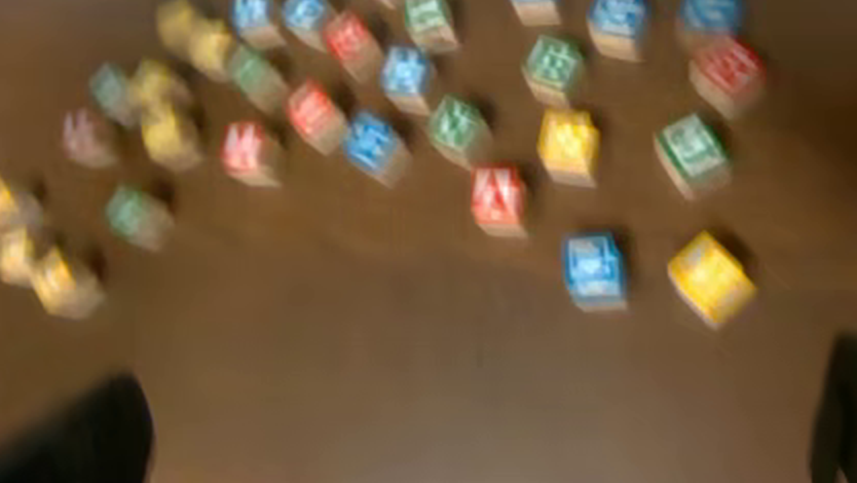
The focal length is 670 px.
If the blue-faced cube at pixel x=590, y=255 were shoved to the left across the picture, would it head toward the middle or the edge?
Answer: the middle
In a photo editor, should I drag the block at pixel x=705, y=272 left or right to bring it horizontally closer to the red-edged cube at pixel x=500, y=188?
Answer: left
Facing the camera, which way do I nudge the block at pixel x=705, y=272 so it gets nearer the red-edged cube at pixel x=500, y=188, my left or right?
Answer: right
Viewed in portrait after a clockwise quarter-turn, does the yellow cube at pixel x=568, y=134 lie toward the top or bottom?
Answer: bottom
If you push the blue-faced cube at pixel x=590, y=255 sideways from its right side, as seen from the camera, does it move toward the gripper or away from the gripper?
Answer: toward the gripper
